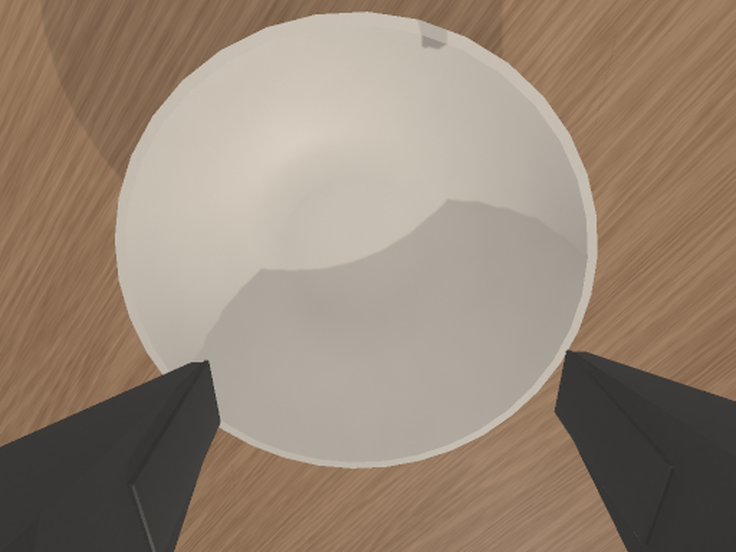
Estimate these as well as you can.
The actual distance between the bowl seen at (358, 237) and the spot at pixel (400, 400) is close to seven centimetres.
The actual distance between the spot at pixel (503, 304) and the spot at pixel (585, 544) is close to seventeen centimetres.
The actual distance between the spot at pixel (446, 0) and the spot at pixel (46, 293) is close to nineteen centimetres.
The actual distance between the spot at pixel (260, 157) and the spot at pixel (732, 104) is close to seventeen centimetres.
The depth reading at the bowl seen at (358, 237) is sixteen centimetres.
